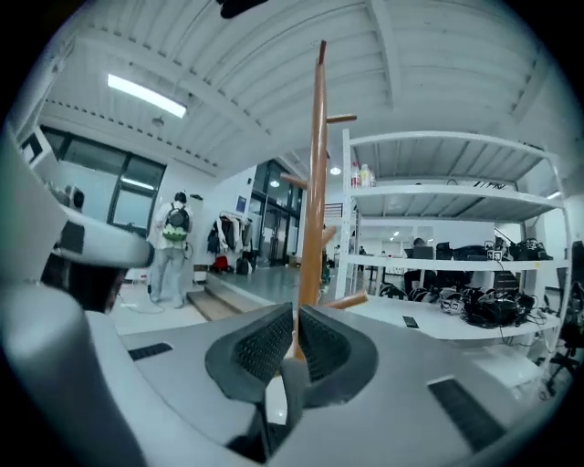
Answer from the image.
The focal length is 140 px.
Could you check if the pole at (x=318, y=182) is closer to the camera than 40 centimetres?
Yes.
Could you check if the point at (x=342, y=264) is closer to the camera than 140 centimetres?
Yes.
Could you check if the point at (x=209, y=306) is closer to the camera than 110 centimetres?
No.
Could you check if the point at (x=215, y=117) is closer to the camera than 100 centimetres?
No.
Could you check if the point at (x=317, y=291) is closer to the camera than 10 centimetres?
No.
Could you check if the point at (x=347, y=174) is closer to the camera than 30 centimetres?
No.
